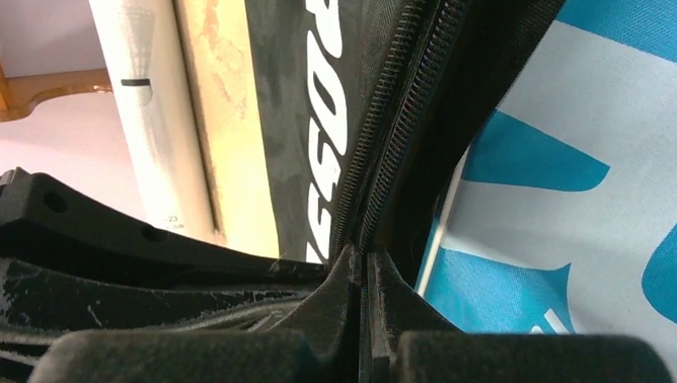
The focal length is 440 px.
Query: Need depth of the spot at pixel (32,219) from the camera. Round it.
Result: Approximately 0.14 m
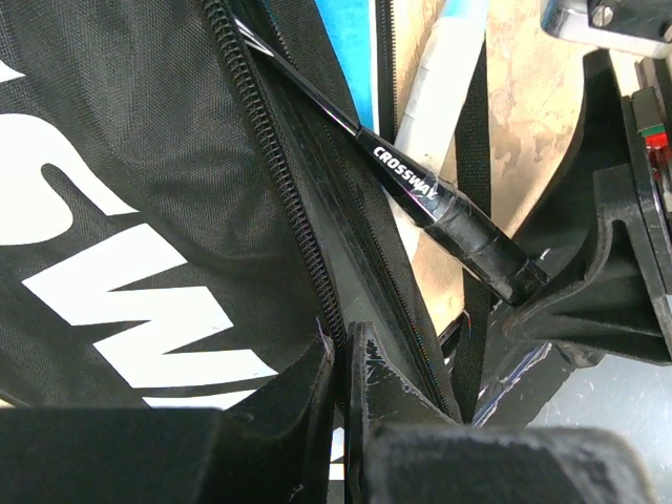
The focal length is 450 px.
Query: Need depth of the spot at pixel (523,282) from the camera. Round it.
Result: Approximately 0.21 m
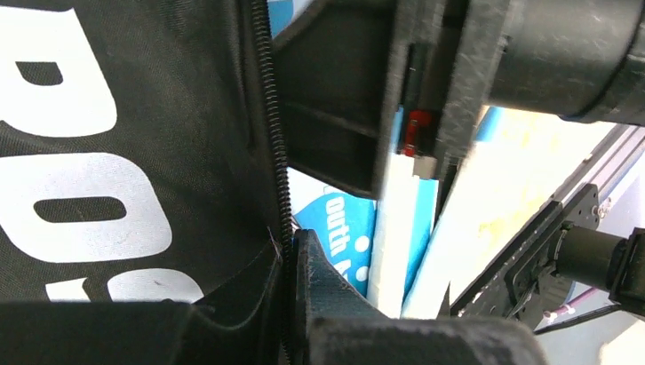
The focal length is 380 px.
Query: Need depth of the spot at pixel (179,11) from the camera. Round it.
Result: Approximately 0.16 m
